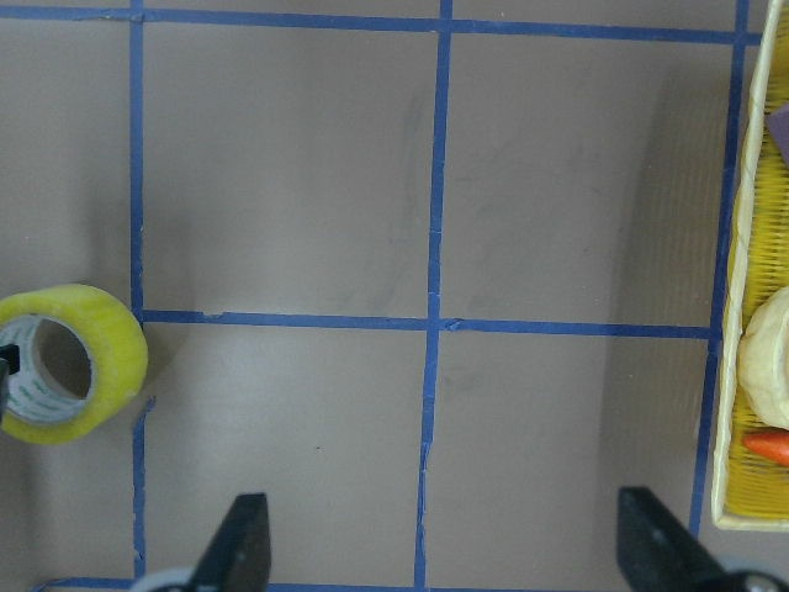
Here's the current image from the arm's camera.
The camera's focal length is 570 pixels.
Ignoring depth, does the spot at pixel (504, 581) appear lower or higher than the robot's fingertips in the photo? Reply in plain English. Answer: In the photo, the spot at pixel (504, 581) appears lower than the robot's fingertips.
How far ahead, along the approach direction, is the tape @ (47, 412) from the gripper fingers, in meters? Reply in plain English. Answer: The remaining forward travel before the fingers are even with the tape @ (47, 412) is 0.250 m.
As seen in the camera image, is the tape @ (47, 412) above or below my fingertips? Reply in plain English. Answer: In the camera image, the tape @ (47, 412) is above the fingertips.
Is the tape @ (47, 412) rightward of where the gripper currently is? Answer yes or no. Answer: No
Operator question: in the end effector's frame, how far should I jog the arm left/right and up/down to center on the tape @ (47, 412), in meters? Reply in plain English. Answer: To line the gripper up with the tape @ (47, 412) in its own frame, it should move 0.270 m to the left and 0.053 m down.
